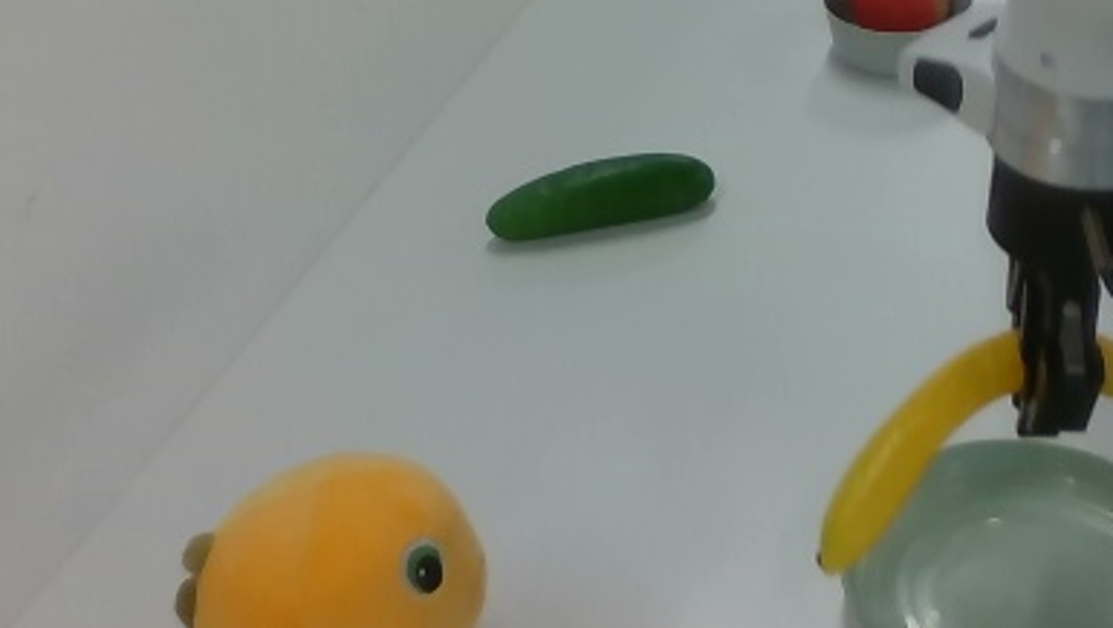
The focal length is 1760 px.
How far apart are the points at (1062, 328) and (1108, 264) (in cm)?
3.7
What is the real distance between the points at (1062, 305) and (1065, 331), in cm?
1.2
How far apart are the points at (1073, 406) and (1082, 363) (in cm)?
4.5
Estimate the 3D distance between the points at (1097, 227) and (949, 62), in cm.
9.9
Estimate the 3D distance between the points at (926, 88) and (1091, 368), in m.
0.149
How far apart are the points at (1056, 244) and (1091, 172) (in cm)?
4.8
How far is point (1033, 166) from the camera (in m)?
0.771
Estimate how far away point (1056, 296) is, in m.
0.814
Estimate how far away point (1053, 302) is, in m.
0.815
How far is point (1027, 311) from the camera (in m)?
0.843
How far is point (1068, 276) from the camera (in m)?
0.806
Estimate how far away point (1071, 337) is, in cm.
81.4
